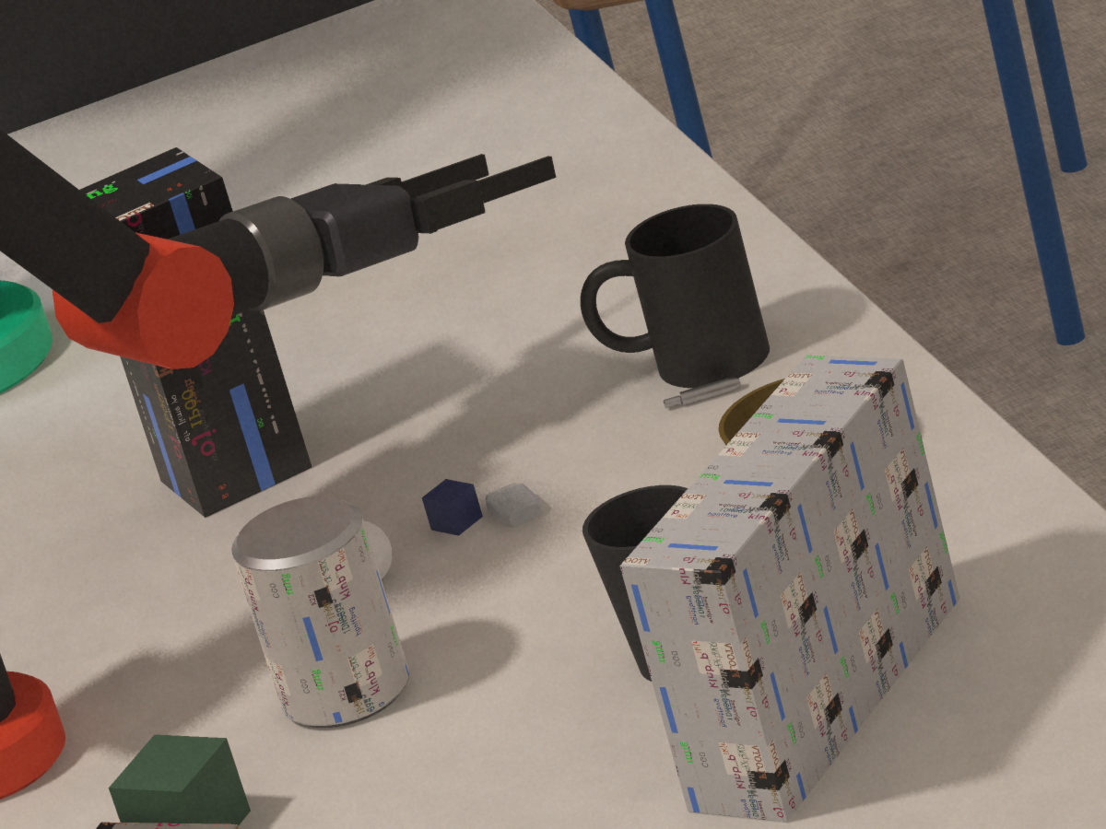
**Question:** Find the distance between the cube near (452, 507) and the camera. Measure in cm. Leave out the unit.
**Answer:** 263

**Question:** From the can near (321, 612), how far is the cube near (452, 507) in cm? Leave out the unit.
**Answer:** 21

**Question:** Checking: how far is the plug near (513, 504) from my camera right now in cm? Leave out the unit.
**Answer:** 263

